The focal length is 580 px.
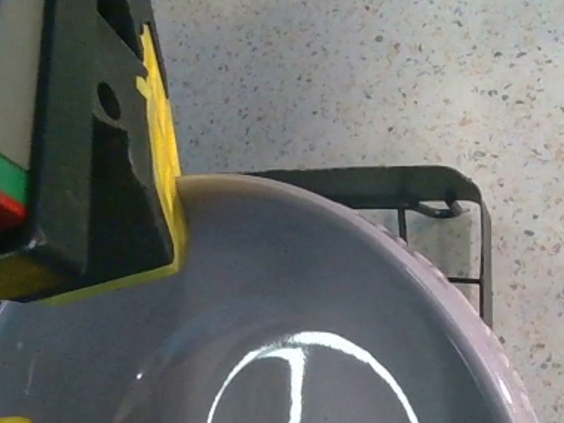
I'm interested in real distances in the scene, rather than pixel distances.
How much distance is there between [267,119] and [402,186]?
0.370ft

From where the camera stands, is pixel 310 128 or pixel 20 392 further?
pixel 310 128

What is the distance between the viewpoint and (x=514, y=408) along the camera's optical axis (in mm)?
93

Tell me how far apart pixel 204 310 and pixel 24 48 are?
112 mm

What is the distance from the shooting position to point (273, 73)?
30.5 centimetres

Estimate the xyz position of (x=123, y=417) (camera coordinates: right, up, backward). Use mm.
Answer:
(-48, -63, -177)

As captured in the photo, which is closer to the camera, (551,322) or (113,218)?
(113,218)

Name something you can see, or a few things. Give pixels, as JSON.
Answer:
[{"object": "lavender bowl", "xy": [440, 333]}]

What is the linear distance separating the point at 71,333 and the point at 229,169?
0.156m

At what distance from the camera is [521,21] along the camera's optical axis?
0.257m

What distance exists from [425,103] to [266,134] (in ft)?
0.269

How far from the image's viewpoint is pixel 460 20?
0.882 ft

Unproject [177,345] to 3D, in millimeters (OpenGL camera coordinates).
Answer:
(-31, -40, -175)

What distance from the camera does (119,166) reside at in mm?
91

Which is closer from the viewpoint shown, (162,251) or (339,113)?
(162,251)

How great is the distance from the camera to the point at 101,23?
0.091 meters

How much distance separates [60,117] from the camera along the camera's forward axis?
2.67 inches

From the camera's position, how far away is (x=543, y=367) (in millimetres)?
230
